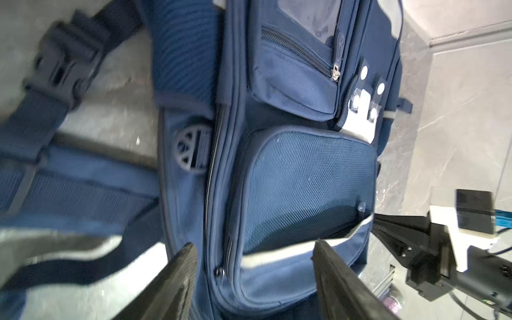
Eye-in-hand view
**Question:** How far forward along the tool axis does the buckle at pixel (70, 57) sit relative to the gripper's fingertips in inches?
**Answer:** I'd say 2.5 in.

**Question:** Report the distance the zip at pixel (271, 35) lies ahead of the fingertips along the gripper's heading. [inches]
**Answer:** 3.7 in forward.

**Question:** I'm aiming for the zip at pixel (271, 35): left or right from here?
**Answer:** Right, as far as I can tell.

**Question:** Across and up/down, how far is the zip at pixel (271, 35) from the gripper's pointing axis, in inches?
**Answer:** Go 0.5 in right and 4.0 in up.

